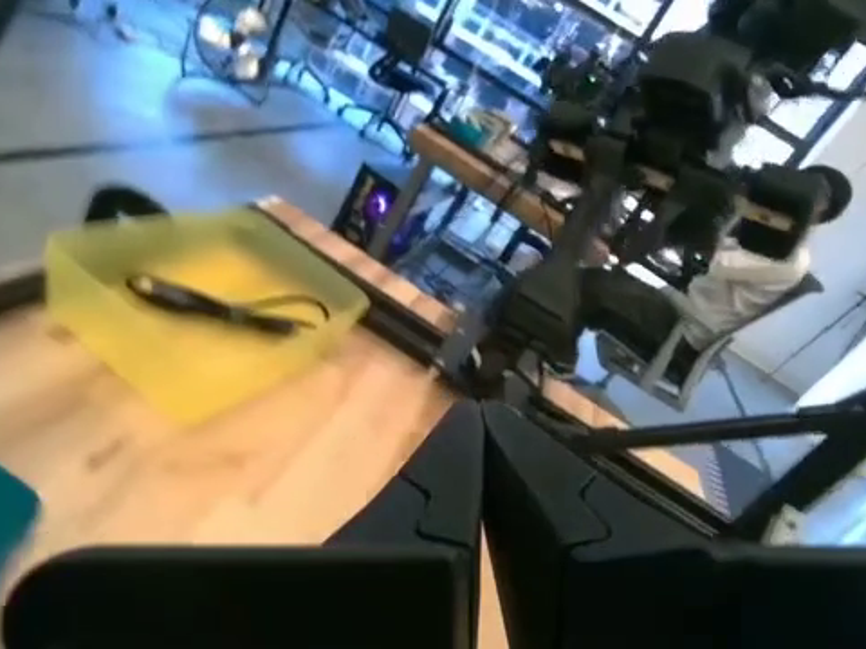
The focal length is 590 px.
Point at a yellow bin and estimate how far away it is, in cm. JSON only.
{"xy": [168, 357], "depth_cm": 43.8}
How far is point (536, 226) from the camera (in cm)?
182.8
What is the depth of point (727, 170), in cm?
38.2
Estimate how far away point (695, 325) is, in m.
2.24
